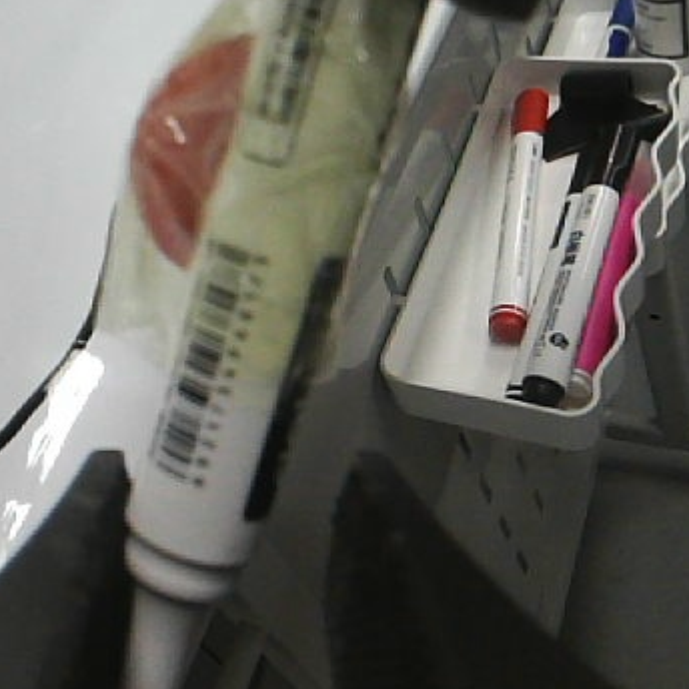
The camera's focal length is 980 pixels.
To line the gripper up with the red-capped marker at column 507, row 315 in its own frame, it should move 11.7 centimeters to the right and 10.1 centimeters down.
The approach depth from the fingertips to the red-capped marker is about 27.4 centimeters.
